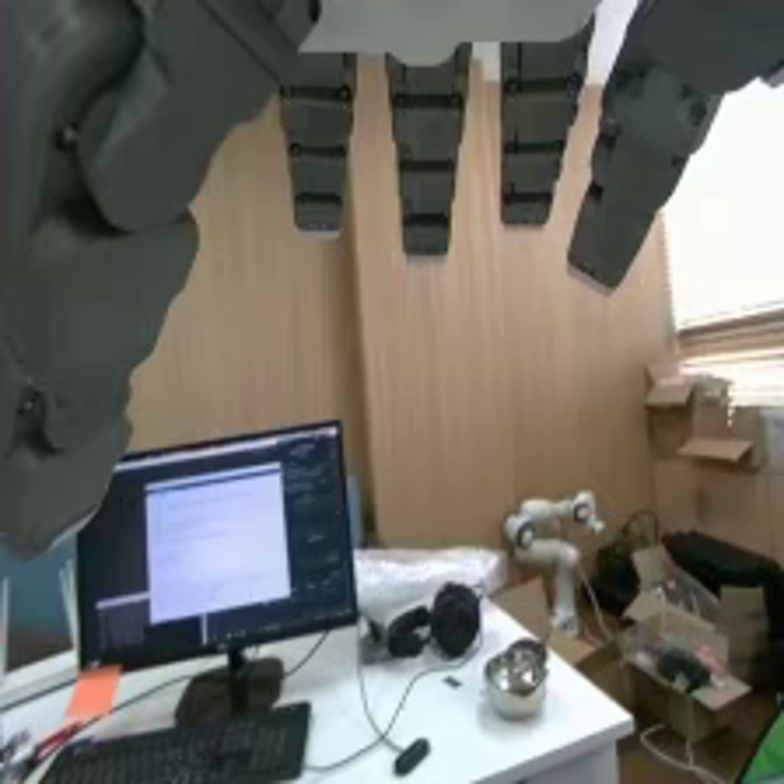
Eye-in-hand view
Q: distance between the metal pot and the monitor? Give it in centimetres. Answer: 60.3
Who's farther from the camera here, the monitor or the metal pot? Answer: monitor
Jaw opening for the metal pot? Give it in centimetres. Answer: 9.6
